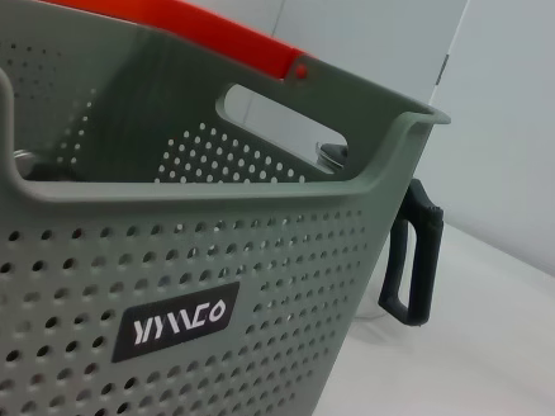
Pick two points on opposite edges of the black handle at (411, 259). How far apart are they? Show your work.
Actual span ≈ 10.5 cm
Endpoints: (402, 323), (423, 186)
Apparent span = √((423 - 402)² + (323 - 186)²) = 139 px
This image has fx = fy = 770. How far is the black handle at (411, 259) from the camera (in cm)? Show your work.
Distance = focal length · actual span / apparent span = 770 · 10.5 / 139 = 58.2 cm
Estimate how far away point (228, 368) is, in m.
0.331
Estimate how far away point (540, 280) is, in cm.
89.5
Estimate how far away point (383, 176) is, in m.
0.363
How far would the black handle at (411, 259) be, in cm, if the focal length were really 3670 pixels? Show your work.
Distance = focal length · actual span / apparent span = 3670 · 10.5 / 139 = 277.2 cm
